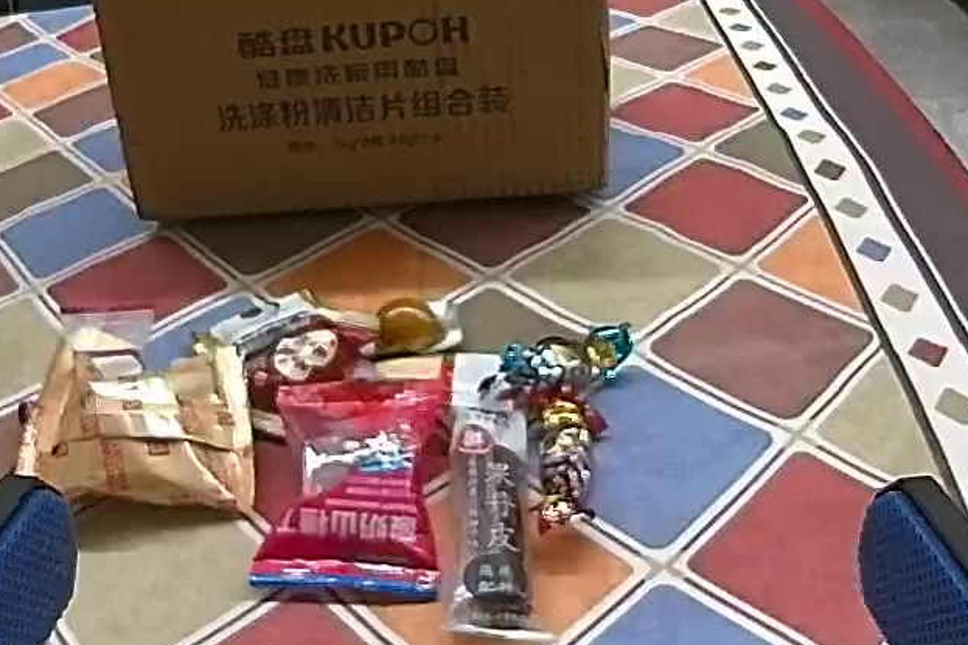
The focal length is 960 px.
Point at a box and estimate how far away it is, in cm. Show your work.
Pixel: (396, 27)
Opposite edges: (101, 51), (606, 13)
Span in pixels = sqrt((606 - 101)^2 + (51 - 13)^2) = 506 px
Actual span: about 22.6 cm
Distance from the camera = focal length * actual span / span in pixels = 960 * 22.6 / 506 = 42.9 cm
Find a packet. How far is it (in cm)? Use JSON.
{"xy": [362, 538], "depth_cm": 27.2}
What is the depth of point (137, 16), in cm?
40.0
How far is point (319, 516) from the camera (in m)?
0.274
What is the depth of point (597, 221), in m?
0.441
